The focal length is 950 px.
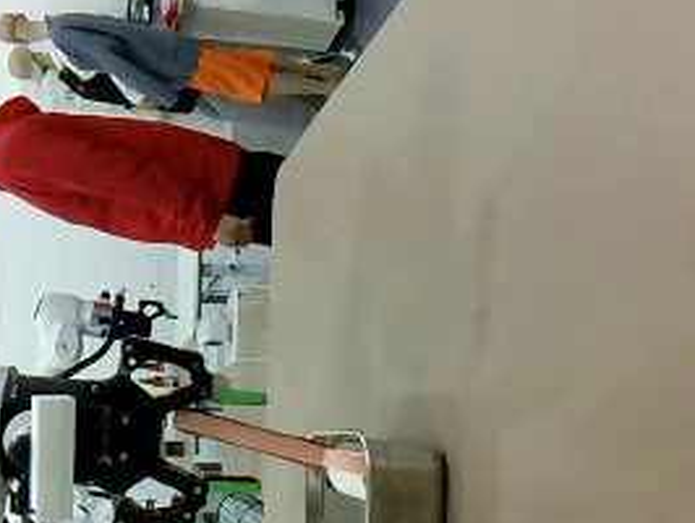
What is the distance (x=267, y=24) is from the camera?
4059 mm

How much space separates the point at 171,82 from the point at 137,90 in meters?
0.166

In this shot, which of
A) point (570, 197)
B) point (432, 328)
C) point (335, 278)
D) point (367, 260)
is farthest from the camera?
point (335, 278)

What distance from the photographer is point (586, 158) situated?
0.458 metres

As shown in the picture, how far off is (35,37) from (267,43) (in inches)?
40.88

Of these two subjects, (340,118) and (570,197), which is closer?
(570,197)

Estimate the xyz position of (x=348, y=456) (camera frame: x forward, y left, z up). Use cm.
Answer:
(62.9, -0.1, -13.1)

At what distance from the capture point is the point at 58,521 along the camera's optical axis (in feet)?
1.744

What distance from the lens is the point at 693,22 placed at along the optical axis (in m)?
0.371

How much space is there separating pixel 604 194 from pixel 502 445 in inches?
6.55

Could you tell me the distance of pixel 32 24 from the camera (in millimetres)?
3949

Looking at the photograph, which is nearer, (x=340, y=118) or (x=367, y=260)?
(x=367, y=260)

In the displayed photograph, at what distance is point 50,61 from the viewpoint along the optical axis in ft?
13.618

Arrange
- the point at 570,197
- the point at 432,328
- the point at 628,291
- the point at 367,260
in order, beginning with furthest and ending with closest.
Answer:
the point at 367,260 > the point at 432,328 > the point at 570,197 > the point at 628,291

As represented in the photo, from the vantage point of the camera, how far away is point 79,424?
23.12 inches

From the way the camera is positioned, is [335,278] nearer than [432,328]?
No

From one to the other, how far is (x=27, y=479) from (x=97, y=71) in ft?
11.687

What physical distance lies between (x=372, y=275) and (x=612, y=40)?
40.2cm

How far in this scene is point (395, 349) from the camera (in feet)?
2.391

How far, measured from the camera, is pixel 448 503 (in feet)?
1.969

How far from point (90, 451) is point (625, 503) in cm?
35.5

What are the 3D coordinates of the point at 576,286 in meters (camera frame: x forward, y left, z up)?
(0.457, -0.113, -0.011)

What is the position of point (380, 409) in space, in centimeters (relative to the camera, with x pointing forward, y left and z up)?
(75.7, -2.7, -11.9)
